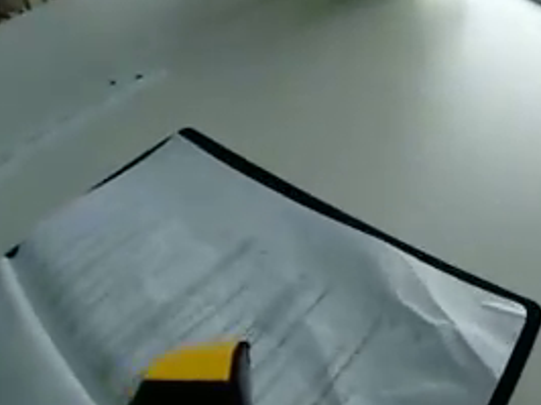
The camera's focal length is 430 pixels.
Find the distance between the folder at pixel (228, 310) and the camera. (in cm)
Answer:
approximately 23.4 centimetres
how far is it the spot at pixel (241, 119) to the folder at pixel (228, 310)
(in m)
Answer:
approximately 0.204 metres
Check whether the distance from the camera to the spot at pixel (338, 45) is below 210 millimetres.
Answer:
no
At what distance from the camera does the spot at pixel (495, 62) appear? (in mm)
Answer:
approximately 438 millimetres
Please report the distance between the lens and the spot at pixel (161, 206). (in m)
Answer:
approximately 0.303 metres
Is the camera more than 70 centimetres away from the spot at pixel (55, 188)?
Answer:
no
